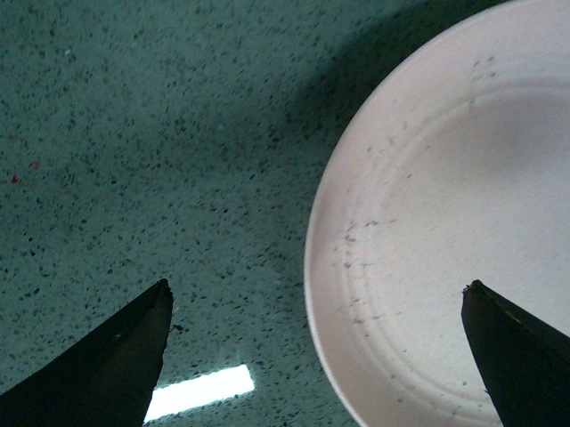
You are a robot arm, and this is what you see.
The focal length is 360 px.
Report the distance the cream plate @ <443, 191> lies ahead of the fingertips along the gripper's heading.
7.8 cm
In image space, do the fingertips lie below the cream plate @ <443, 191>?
Yes
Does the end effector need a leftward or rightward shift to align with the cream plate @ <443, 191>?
Right
